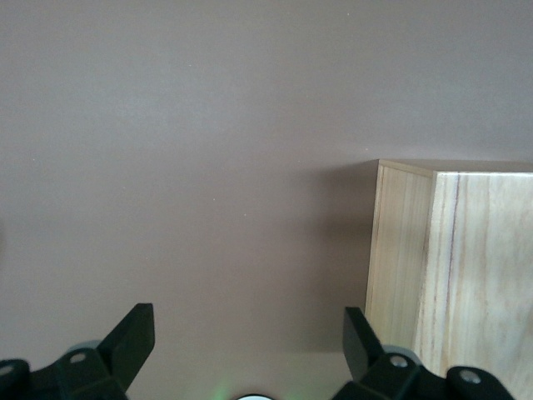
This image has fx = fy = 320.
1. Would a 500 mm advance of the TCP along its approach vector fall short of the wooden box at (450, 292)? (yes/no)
No
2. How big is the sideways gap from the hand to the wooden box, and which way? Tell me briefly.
Maybe 255 mm to the right.
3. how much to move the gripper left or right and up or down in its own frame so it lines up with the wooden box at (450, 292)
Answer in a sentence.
Move the gripper 255 mm to the right and 80 mm down.
